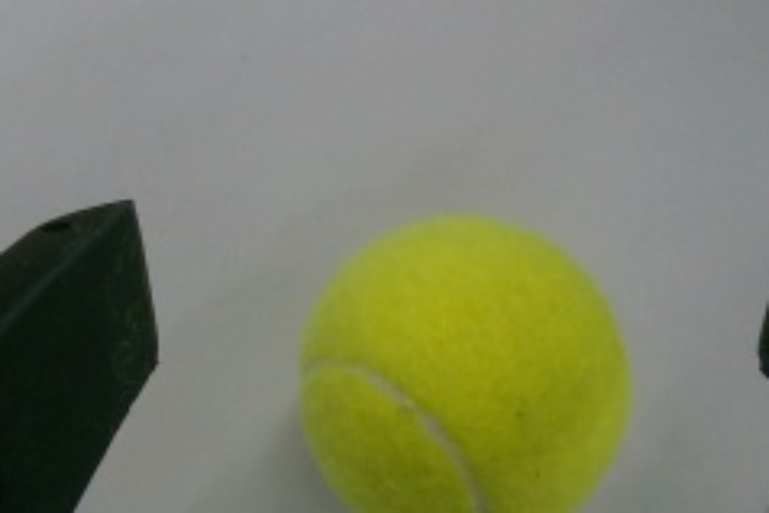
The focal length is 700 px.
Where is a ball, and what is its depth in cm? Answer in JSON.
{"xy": [466, 382], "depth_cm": 11.4}
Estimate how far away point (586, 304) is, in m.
0.125
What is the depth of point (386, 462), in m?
0.119
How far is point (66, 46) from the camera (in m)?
0.198
